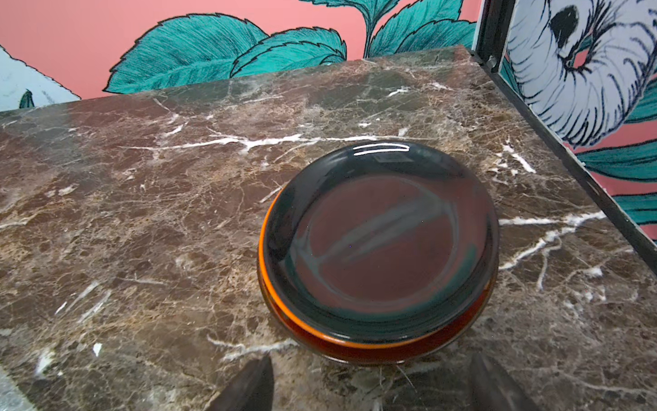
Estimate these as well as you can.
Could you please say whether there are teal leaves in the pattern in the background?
Yes, there are.
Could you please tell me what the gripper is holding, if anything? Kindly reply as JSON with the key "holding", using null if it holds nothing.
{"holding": null}
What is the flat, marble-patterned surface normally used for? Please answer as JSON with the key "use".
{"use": "placing things on"}
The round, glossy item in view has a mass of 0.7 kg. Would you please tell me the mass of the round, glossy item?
The round, glossy item has a mass of 0.7 kg.
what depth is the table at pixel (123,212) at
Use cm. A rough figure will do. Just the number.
29
